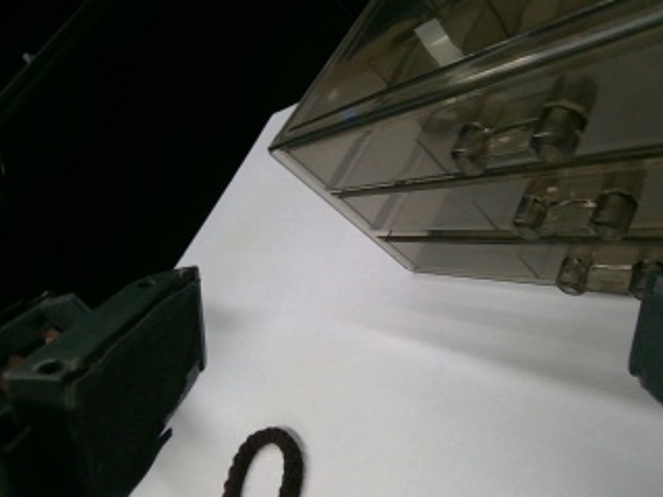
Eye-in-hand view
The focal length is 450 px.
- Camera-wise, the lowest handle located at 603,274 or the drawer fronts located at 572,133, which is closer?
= drawer fronts
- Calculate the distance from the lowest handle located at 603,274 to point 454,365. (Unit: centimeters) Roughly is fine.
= 7
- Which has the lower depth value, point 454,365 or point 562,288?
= point 562,288
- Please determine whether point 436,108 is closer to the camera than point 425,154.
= Yes.
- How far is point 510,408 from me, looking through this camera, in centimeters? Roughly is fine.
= 16
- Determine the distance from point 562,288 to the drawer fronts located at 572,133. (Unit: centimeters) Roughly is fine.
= 7
